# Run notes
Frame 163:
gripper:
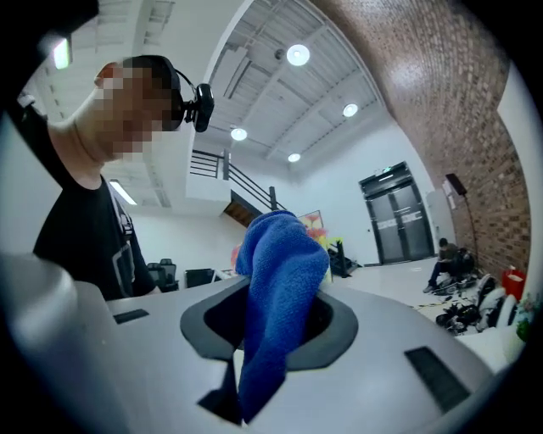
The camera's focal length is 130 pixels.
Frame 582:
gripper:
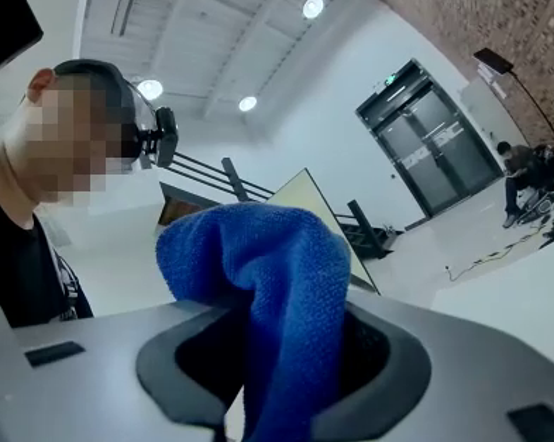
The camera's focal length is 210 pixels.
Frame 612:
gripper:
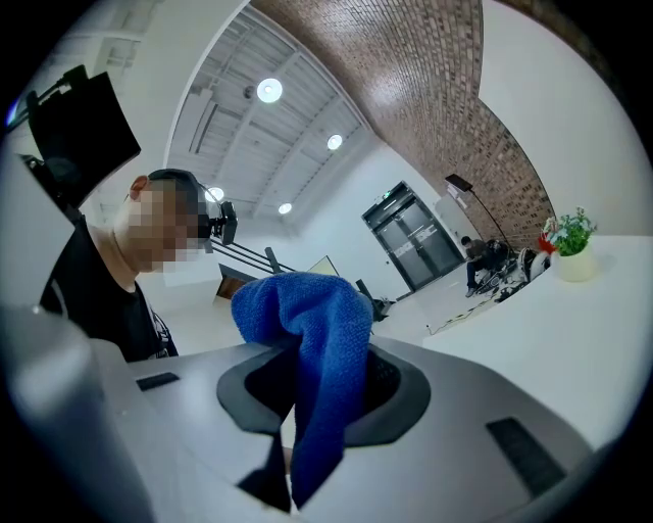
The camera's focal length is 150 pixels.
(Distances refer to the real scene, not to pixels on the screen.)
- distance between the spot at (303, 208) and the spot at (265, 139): 3.38 m
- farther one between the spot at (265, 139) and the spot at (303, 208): The spot at (303, 208)
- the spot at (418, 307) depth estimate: 3.21 m
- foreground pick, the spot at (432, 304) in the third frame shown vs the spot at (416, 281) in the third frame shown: The spot at (432, 304) in the third frame shown
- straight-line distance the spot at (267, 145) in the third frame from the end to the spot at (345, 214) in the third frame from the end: 4.74 m
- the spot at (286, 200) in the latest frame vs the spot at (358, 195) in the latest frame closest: The spot at (358, 195) in the latest frame
